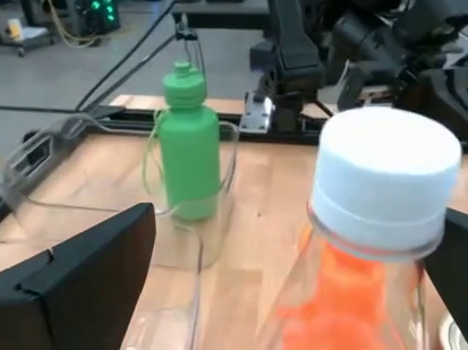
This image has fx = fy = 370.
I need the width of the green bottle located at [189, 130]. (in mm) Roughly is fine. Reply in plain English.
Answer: The true width of the green bottle located at [189, 130] is 68 mm.
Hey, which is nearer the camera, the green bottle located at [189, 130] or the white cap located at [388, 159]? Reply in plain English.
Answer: From the camera's viewpoint, the closer of the green bottle located at [189, 130] and the white cap located at [388, 159] is the white cap.
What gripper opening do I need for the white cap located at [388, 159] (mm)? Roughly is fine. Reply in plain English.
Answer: Width-wise, the white cap located at [388, 159] comes in at 28 mm.
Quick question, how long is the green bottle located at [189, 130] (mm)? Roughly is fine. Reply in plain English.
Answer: In the real world, the longest dimension of the green bottle located at [189, 130] is about 194 mm.
